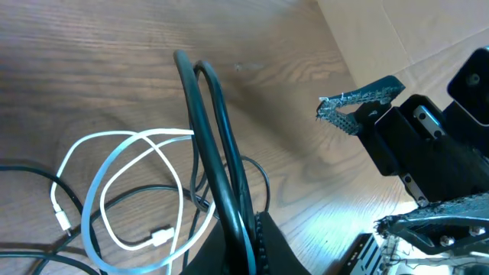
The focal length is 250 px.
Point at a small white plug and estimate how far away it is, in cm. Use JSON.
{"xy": [165, 234], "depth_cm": 28.7}
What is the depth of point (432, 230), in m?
0.175
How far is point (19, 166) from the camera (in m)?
0.224
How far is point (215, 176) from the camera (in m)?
0.071
